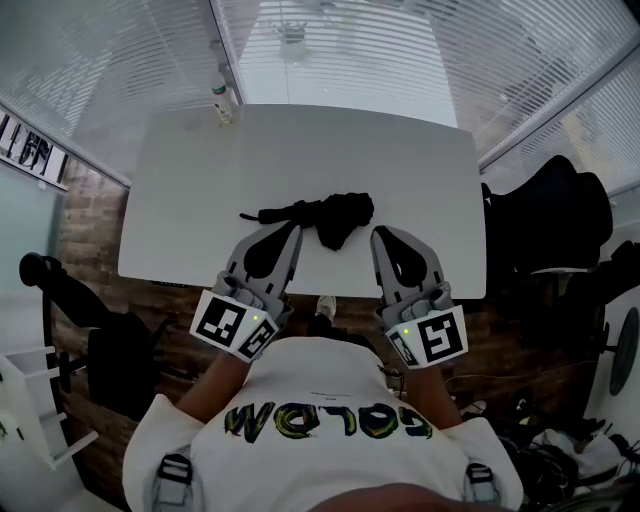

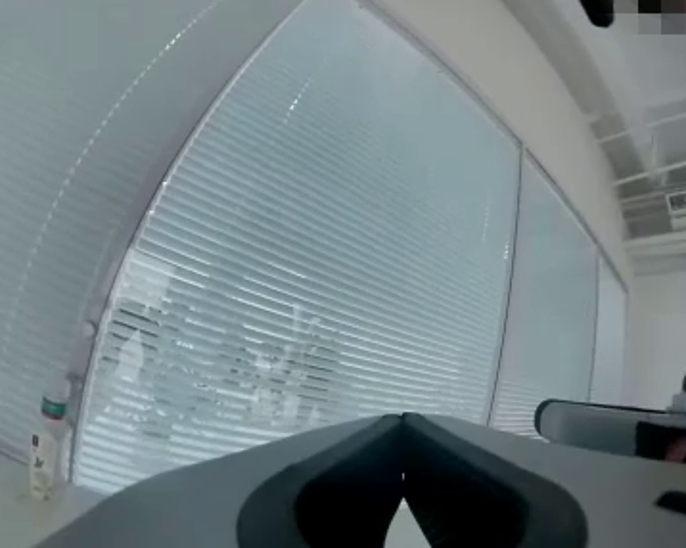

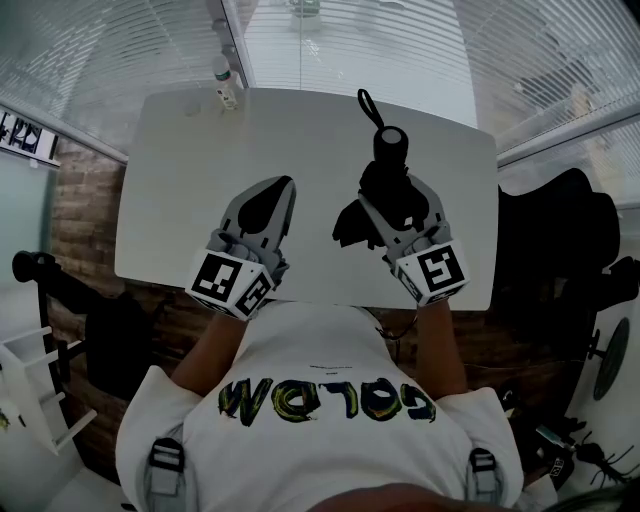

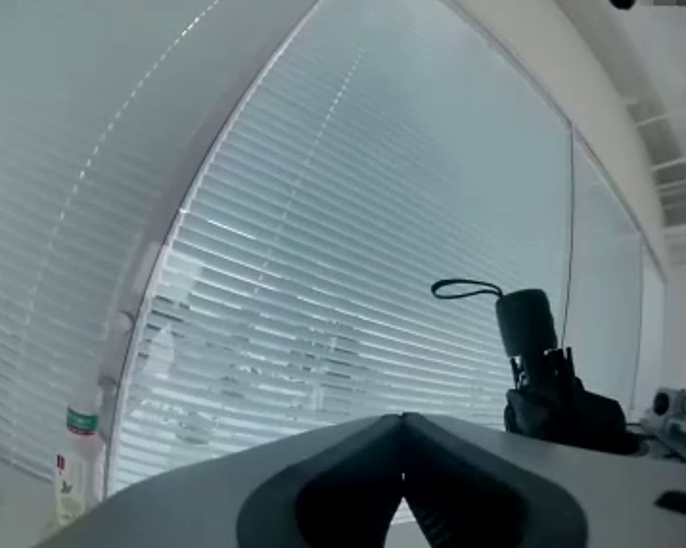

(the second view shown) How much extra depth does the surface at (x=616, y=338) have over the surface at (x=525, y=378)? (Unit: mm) 667
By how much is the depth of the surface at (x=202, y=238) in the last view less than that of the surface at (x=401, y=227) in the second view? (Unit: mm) 328
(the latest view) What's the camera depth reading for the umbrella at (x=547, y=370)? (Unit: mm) 164
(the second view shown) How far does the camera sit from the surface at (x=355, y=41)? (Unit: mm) 779
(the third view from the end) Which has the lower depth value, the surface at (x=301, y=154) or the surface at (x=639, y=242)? surface at (x=301, y=154)
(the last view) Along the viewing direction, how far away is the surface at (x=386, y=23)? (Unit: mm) 625
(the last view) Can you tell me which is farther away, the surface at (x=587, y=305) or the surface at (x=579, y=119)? surface at (x=579, y=119)
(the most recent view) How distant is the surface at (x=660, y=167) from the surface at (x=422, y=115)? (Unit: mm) 2907
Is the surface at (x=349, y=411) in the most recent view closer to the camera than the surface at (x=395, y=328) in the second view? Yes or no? yes
